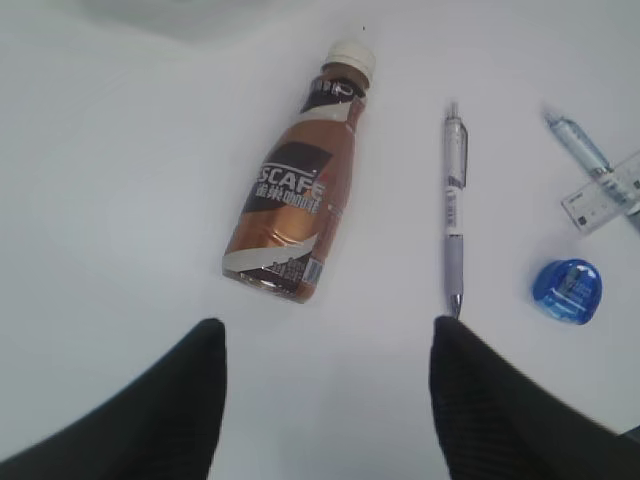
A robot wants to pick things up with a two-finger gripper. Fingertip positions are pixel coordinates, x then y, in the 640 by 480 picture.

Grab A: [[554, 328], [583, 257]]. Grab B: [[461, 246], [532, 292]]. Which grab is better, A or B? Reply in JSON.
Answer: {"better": "A", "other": "finger_hits_object"}

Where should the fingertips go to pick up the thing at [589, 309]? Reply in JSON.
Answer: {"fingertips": [[559, 245], [568, 340]]}

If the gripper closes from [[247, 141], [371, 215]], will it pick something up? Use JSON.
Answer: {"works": true}

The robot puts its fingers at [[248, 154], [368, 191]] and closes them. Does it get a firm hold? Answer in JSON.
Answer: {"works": true}

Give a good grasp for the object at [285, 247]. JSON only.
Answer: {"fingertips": [[255, 143], [369, 189]]}

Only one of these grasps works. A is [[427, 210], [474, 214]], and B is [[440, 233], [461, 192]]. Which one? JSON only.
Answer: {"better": "A", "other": "too_narrow"}

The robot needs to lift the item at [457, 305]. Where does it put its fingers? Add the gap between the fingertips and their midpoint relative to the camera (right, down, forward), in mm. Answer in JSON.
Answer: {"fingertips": [[427, 209], [474, 213]], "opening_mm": 32, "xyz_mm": [89, -8, 336]}

